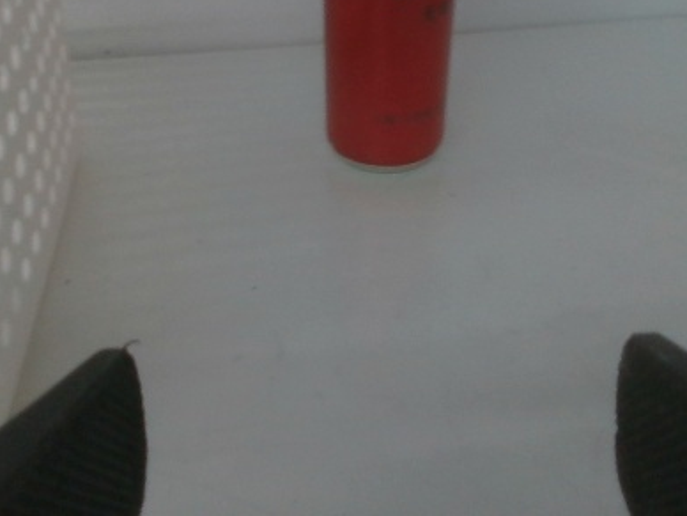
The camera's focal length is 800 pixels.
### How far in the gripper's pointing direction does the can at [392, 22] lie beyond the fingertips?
220 mm.

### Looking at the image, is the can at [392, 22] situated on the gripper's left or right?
Right.

